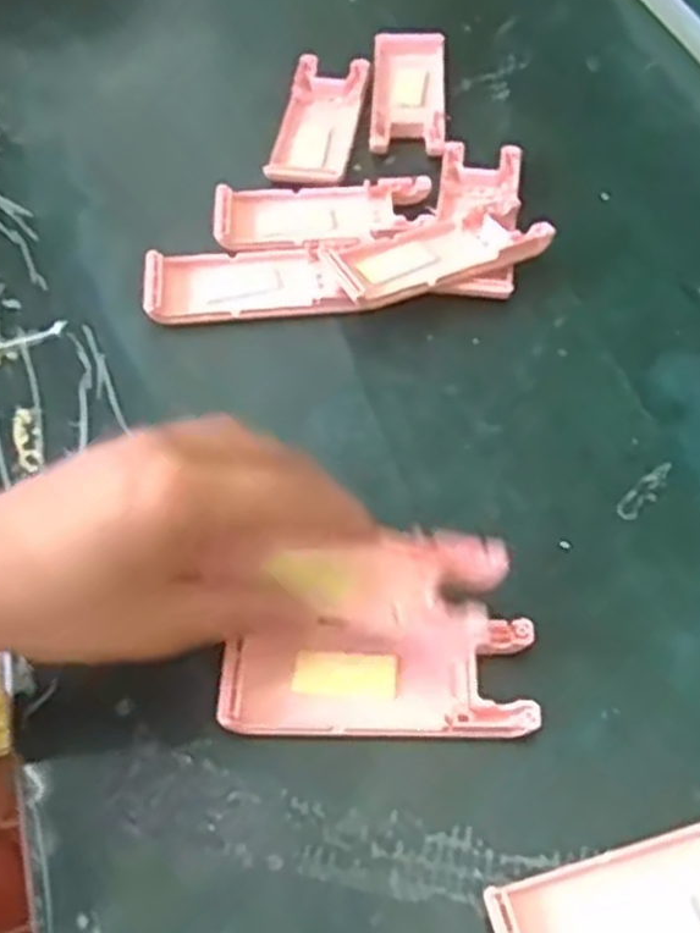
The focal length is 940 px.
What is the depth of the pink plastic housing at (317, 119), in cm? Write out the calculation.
Edges: (355, 59), (315, 184)
Real size ≈ 7.1 cm
Apparent size = √((355 - 315)² + (184 - 59)²) = 131 px
Depth = focal length · real size / apparent size = 940 · 7.1 / 131 = 50.9 cm
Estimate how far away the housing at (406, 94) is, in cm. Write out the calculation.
Edges: (430, 33), (430, 157)
Real size ≈ 6.9 cm
Apparent size = 157 - 33 = 124 px
Depth = focal length · real size / apparent size = 940 · 6.9 / 124 = 52.3 cm
